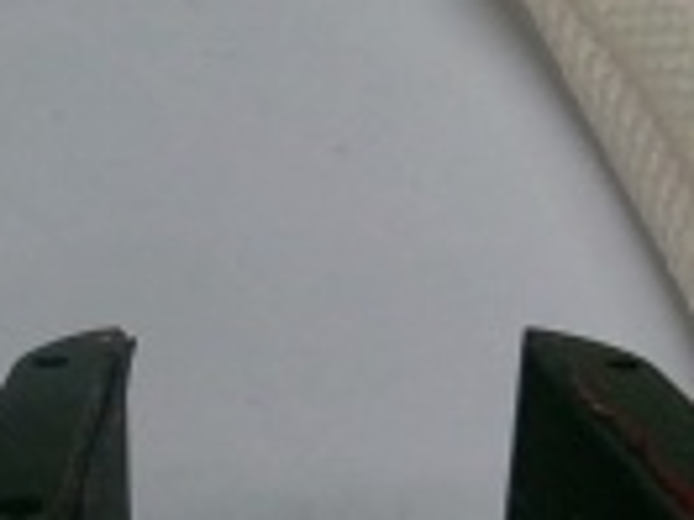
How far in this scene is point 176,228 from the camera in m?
0.195

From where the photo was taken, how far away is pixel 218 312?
0.184 m

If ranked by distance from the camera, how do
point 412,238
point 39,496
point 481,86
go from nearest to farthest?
1. point 39,496
2. point 412,238
3. point 481,86

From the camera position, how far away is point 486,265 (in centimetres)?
20.5

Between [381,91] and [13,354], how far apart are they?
9.6 centimetres

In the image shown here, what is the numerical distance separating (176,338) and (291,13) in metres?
0.091

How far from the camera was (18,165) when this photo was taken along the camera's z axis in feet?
0.647

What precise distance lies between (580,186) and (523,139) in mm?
15

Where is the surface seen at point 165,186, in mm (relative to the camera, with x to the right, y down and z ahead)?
(-32, -13, 201)

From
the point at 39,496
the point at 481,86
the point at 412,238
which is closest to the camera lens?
the point at 39,496

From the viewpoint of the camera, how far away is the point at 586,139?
237 millimetres

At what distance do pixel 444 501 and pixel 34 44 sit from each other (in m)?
0.119

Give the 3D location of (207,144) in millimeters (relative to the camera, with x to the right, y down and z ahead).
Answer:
(-26, -21, 210)

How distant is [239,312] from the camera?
18.5 centimetres

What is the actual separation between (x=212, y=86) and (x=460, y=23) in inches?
2.41

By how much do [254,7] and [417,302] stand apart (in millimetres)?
81

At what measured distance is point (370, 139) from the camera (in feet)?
0.727

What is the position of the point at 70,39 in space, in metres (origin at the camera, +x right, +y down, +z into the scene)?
(-0.054, -0.043, 0.223)

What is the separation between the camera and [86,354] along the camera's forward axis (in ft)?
0.324

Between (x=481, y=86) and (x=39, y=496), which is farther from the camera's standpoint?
(x=481, y=86)

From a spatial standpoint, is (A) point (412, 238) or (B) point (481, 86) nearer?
(A) point (412, 238)

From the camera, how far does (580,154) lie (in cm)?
23.3
